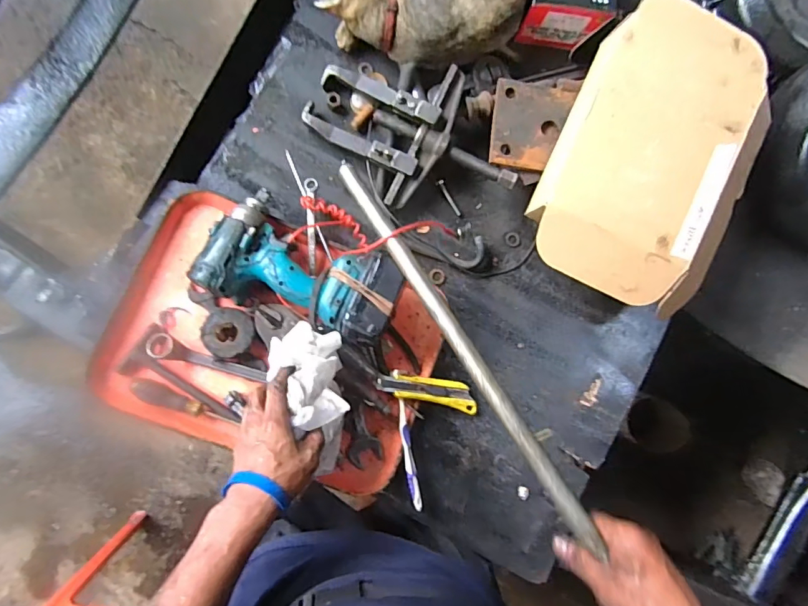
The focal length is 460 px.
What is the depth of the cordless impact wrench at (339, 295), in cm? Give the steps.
Opposite edges: (208, 234), (384, 328)
Real span across the line of sight ~ 24.5 cm
Span in the image = sqrt((384 - 208)**2 + (328 - 234)**2) = 200 px
Distance from the camera = focal length * real span / span in the image = 460 * 24.5 / 200 = 56.4 cm
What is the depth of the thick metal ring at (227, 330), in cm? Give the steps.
Opposite edges: (200, 333), (255, 333)
Real span across the line of sight ~ 7.1 cm
Span in the image = 255 - 200 = 55 px
Distance from the camera = focal length * real span / span in the image = 460 * 7.1 / 55 = 59.4 cm
